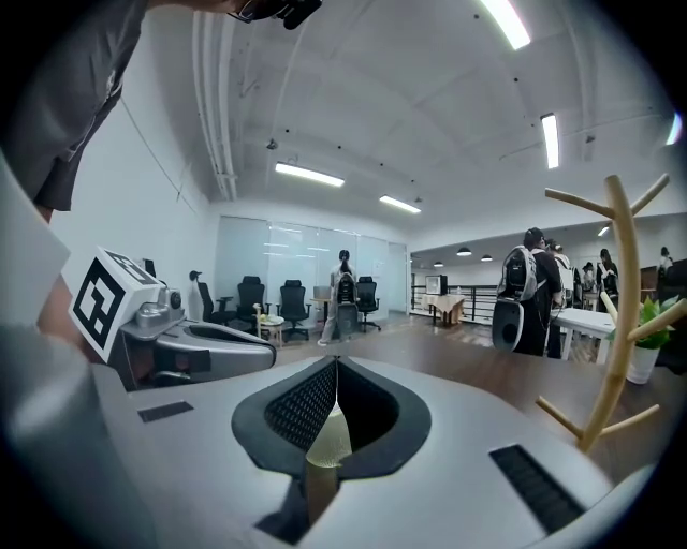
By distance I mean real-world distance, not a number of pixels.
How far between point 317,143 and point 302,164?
0.592m

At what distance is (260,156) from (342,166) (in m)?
1.765

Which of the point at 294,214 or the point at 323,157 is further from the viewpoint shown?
the point at 294,214

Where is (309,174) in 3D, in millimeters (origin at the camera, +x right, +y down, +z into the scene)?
(-510, -1700, 2456)

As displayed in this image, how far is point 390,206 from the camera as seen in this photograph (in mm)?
4805

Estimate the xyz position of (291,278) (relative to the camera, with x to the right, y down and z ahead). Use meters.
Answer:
(-1.057, 0.072, 3.452)

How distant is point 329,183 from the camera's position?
3.797 meters

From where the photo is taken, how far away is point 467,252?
4590 mm

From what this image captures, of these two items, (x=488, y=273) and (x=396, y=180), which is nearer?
(x=396, y=180)

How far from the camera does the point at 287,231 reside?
345.3 centimetres

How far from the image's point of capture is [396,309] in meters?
4.848

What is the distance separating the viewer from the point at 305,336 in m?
2.983

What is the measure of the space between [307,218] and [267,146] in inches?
77.55

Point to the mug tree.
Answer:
(619, 324)

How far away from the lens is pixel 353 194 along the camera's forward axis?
4.209 metres

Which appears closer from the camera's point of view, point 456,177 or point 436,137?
point 436,137

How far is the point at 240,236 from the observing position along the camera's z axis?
2.987 meters

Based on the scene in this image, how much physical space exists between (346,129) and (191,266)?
140.81 inches
